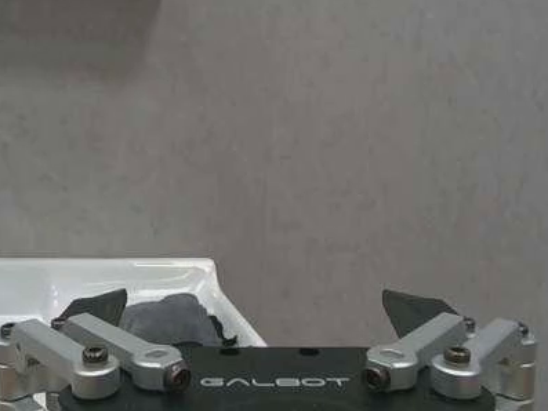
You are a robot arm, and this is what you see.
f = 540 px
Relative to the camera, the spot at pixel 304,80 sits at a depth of 777 millimeters.
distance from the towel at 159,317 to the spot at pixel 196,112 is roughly 295 millimeters
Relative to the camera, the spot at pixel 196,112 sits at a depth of 729 millimeters.
